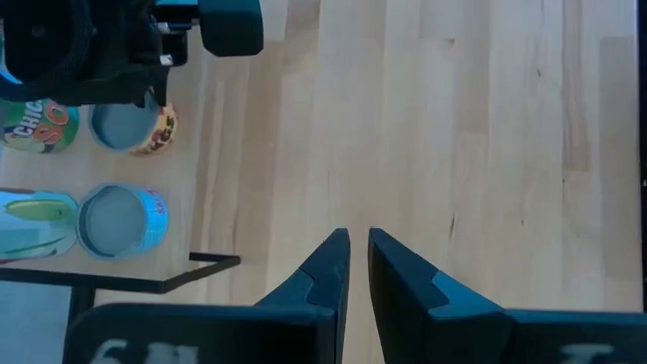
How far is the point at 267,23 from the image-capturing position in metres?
0.47

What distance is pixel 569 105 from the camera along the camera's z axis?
43.0cm

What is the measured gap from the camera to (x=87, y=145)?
12.38 inches

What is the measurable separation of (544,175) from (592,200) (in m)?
0.07

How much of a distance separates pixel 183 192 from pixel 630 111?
1.819ft

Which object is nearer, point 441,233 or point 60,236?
point 60,236

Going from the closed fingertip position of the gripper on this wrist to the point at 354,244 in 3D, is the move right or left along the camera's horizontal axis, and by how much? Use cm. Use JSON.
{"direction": "right", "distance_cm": 2.7}

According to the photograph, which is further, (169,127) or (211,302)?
(211,302)

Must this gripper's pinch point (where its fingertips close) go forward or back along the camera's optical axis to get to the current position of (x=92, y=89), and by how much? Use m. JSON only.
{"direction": "forward", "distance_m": 0.060}

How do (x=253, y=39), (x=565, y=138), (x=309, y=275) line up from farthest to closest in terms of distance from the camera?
(x=565, y=138), (x=253, y=39), (x=309, y=275)

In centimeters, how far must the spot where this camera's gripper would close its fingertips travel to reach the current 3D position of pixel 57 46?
16.6

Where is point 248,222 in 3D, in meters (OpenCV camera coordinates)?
(-0.107, 0.051, 0.448)

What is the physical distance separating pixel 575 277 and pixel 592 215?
0.08 m

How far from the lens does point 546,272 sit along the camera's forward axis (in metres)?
0.41

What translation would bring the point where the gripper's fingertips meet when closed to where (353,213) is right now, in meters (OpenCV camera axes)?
(0.025, 0.019, 0.329)

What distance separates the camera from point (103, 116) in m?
0.28

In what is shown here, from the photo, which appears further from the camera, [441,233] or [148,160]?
[441,233]

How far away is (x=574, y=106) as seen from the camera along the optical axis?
1.410 ft

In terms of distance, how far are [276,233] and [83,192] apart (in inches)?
8.66

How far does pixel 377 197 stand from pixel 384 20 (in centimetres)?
25.0

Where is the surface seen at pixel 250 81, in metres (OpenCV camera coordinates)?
(-0.109, -0.148, 0.466)

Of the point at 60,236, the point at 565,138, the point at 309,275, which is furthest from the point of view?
the point at 565,138

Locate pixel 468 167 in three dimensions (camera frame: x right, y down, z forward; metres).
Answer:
(0.188, -0.024, 0.432)

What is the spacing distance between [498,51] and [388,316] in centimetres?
47.6

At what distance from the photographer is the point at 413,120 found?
0.44 meters

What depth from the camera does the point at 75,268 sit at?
301 mm

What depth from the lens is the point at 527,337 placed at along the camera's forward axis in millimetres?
35
